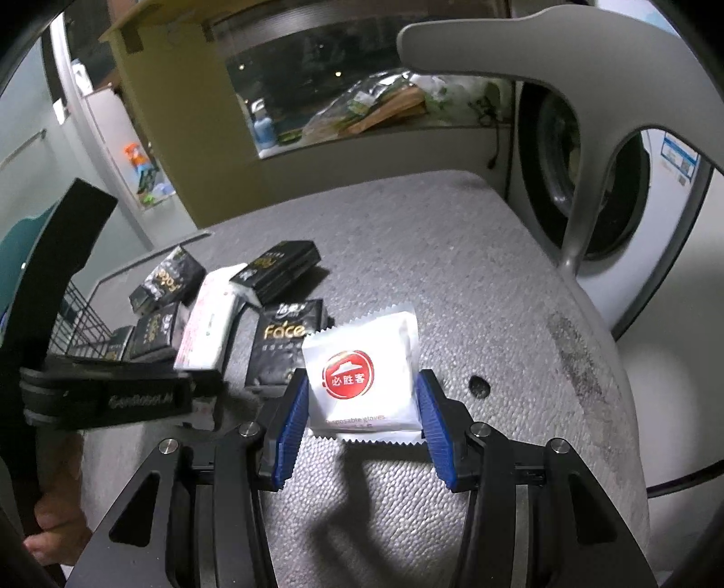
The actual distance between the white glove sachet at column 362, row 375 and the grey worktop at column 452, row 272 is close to four inches.
